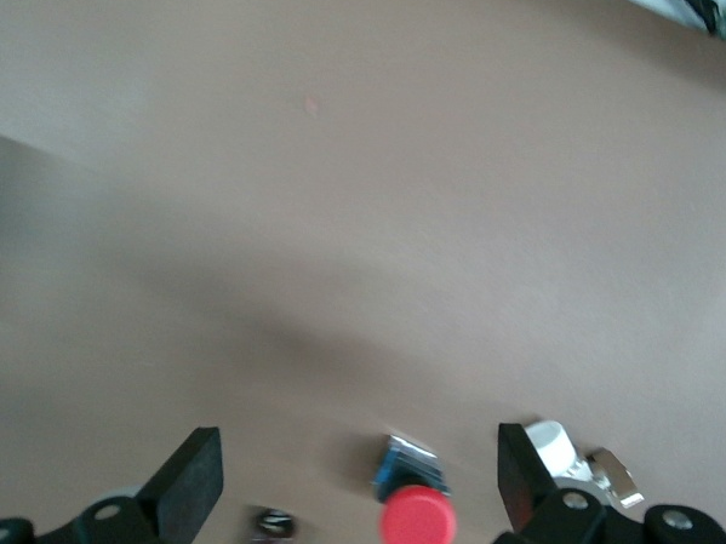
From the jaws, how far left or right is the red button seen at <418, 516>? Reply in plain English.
It's 1.0 in right.

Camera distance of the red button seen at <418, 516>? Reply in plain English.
Roughly 9.8 in from the viewpoint.

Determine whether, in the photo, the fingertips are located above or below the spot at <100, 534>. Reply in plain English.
In the photo, the fingertips are above the spot at <100, 534>.

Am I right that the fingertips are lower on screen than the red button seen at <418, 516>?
No.

